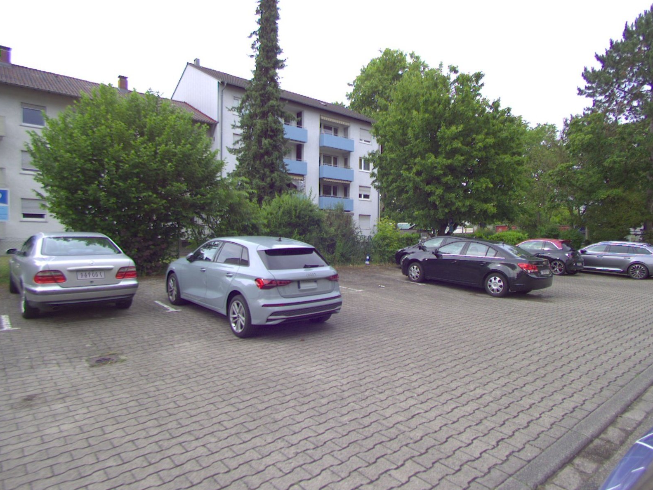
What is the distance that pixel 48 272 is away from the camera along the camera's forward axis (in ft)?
20.6

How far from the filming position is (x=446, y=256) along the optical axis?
1226 centimetres

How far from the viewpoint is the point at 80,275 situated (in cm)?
650

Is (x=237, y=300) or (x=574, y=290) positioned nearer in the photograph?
(x=237, y=300)

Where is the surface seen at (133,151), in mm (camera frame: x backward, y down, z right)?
(-10305, -2282, -4907)

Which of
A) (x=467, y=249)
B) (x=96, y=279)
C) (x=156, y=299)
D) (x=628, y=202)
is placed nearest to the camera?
(x=96, y=279)

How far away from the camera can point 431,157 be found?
1909 cm

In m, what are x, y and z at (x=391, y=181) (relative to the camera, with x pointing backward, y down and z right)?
(-21.58, -3.25, 3.40)

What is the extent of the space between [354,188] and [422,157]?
18967 millimetres

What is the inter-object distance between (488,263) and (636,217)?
65.9ft

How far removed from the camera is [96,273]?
6.66 metres

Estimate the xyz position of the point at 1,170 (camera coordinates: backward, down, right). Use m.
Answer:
(-22.34, -3.97, -17.97)

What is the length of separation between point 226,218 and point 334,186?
28.2 metres

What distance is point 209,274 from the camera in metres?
7.01

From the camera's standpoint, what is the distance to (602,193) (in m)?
25.8

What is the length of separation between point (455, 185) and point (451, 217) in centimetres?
180

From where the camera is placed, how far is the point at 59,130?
10.8 meters

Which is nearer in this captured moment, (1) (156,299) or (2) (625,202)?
(1) (156,299)

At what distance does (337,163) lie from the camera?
40146mm

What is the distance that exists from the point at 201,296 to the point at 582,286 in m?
11.9

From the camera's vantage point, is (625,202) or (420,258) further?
(625,202)

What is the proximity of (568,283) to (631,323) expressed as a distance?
23.2ft

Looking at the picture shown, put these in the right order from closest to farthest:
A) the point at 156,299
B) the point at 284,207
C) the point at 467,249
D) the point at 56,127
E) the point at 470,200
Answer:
the point at 156,299
the point at 56,127
the point at 467,249
the point at 284,207
the point at 470,200
